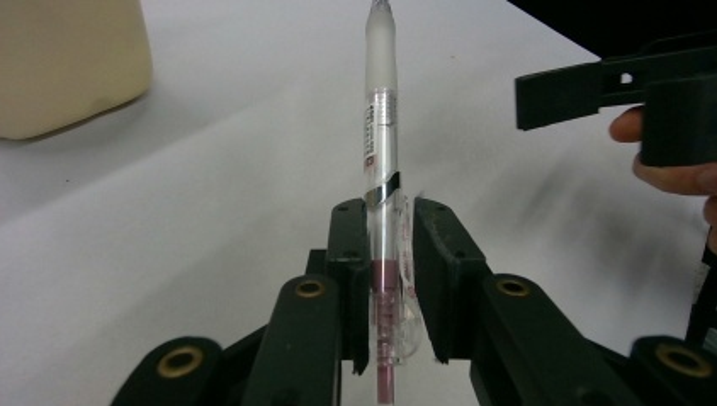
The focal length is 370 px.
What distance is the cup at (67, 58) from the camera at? The camera is 15.0cm from the cup at (67, 58).
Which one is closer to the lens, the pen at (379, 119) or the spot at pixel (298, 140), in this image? Should be the pen at (379, 119).
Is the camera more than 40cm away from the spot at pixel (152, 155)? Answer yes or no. no
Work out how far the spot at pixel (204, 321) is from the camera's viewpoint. Maybe 14.5cm.
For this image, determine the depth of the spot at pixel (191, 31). The camera is 24.3cm from the spot at pixel (191, 31).
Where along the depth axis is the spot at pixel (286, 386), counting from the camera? Depth: 4.8cm.
